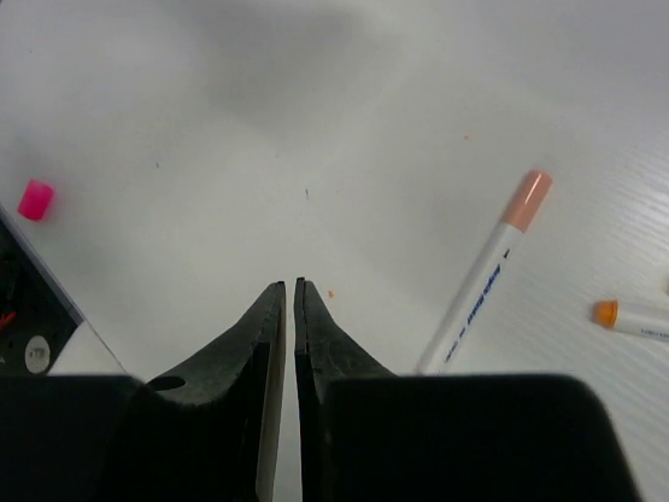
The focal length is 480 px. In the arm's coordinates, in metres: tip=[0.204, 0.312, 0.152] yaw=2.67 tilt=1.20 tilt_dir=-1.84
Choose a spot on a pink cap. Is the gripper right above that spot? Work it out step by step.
Pink cap: at (37, 196)
Where the gripper would land: (407, 321)
Offset right in the picture ~ -0.309 m
Offset up in the picture ~ 0.121 m
Picture right, in the arm's axes = (cos(yaw), sin(yaw)) = (cos(2.67), sin(2.67)) = (-0.891, 0.454)
Picture up, in the arm's axes = (-sin(yaw), cos(yaw)) = (-0.454, -0.891)
Move = offset right * picture right + offset up * picture up = -0.309 * (-0.891, 0.454) + 0.121 * (-0.454, -0.891) = (0.220, -0.248) m
Target = tip + move = (0.204, 0.312) + (0.220, -0.248) = (0.424, 0.064) m
Distance to move = sqrt(0.220**2 + (-0.248)**2) = 0.332 m
Lined up (within 0.02 m)? 0.332 >= 0.02, so no
